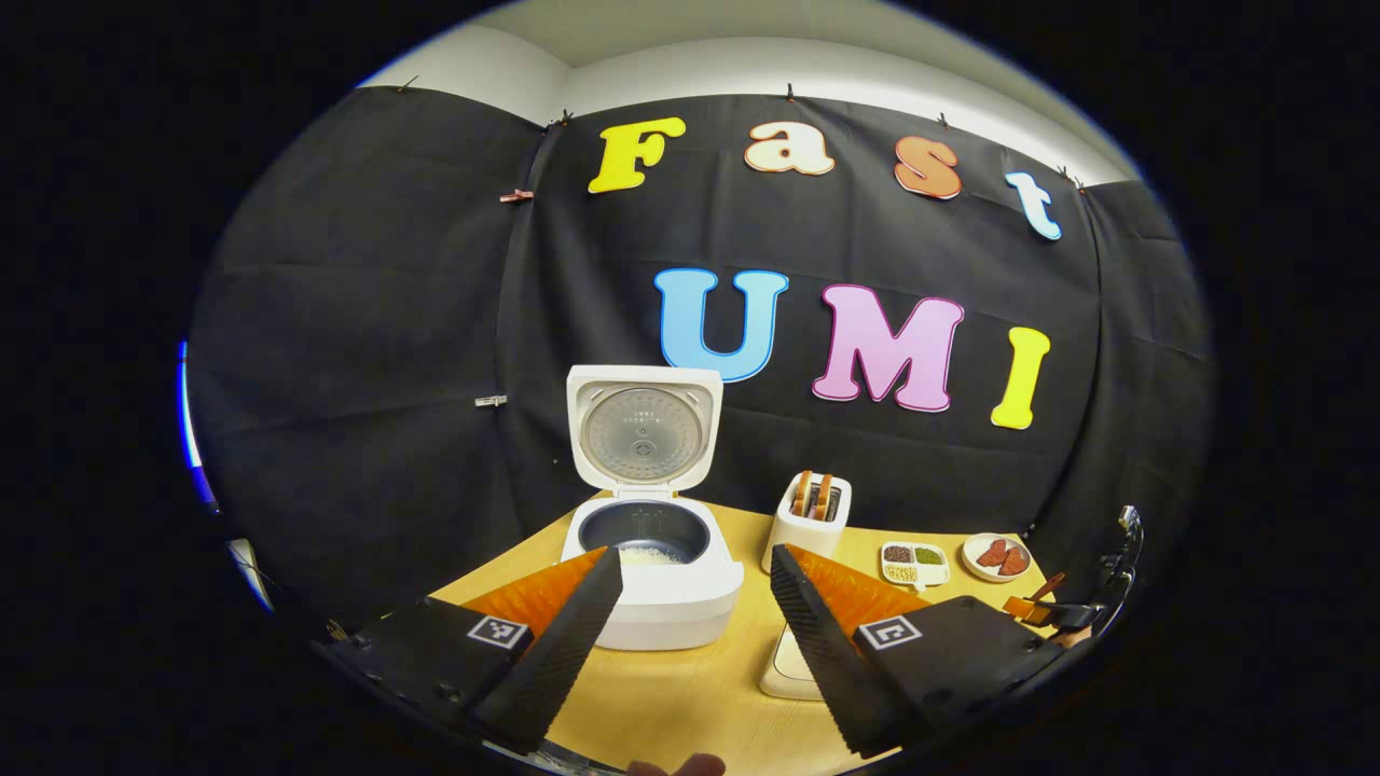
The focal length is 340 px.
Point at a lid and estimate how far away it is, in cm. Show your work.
Location: (644, 407)
Endpoints: (569, 430), (716, 430)
Apparent size = 716 - 569 = 147 px
Actual size: about 23.9 cm
Depth = focal length * actual size / apparent size = 340 * 23.9 / 147 = 55.3 cm
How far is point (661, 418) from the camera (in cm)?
54.1
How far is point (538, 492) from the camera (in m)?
1.048
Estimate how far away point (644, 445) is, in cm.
56.7
